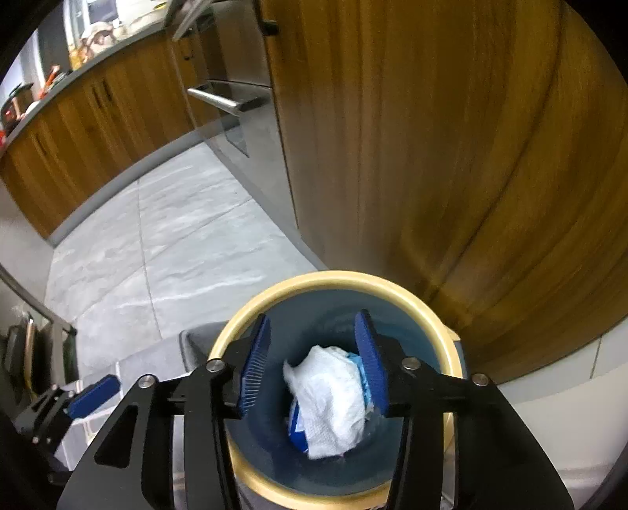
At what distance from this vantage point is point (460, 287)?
0.19m

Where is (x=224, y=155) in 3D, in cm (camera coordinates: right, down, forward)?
(-33.8, -39.3, 80.5)

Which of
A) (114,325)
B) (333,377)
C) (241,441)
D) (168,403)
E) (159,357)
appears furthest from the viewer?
(114,325)

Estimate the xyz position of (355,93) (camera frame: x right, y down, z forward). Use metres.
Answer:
(0.036, -0.144, 0.172)

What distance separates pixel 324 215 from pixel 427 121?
0.24m

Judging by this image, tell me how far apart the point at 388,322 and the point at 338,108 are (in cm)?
24.4

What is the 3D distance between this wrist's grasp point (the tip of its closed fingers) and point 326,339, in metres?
0.25

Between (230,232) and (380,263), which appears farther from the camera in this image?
(230,232)

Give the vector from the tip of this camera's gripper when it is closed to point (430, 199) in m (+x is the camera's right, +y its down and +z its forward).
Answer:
(0.093, -0.085, 0.046)

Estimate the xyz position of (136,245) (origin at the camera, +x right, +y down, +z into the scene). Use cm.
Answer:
(-66.7, -5.3, 72.7)

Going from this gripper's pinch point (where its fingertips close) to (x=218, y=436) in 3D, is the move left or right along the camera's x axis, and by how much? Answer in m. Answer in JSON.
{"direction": "left", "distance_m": 0.026}

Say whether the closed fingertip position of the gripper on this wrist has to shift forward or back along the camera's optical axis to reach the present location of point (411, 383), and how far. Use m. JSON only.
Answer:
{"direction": "back", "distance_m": 0.061}

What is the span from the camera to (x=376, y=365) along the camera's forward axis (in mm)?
81

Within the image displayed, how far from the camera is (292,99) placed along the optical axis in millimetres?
252

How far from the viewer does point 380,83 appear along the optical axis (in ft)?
0.47

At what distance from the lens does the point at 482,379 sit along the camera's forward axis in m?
0.06

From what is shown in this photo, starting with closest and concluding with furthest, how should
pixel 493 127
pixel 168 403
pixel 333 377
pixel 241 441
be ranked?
pixel 168 403
pixel 493 127
pixel 241 441
pixel 333 377

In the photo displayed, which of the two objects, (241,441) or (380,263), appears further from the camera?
(380,263)

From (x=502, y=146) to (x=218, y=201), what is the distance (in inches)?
33.69

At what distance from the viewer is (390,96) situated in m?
0.15

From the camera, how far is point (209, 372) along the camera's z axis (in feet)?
0.22

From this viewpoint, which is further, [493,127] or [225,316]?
[225,316]

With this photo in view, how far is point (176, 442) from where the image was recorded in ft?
0.62

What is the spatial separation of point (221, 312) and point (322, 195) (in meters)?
0.39

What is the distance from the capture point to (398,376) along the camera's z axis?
0.236ft

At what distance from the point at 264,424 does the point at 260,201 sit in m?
0.61

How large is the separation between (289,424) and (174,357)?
0.21 metres
